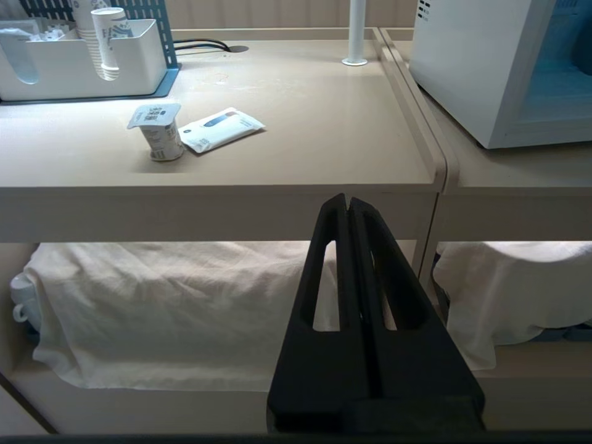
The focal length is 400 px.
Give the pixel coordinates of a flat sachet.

<220, 129>

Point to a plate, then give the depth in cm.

Not in view

